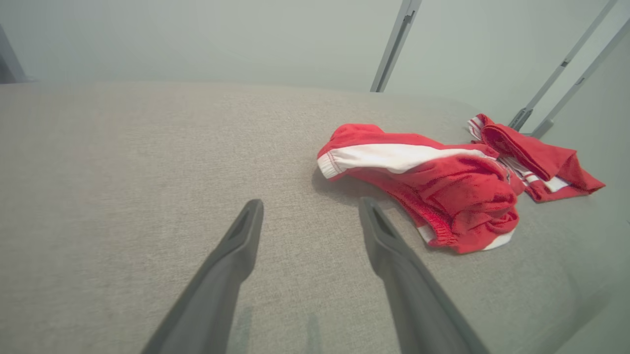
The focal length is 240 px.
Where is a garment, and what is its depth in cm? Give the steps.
Pixel: (445, 180)
Opposite edges: (322, 172), (514, 206)
Span in the image = √((514 - 322)² + (206 - 172)²) = 195 px
Actual span ≈ 17.3 cm
Depth = focal length · actual span / span in the image = 240 · 17.3 / 195 = 21.3 cm
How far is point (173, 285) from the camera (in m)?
0.164
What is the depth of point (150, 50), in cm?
58.0
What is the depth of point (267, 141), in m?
0.291
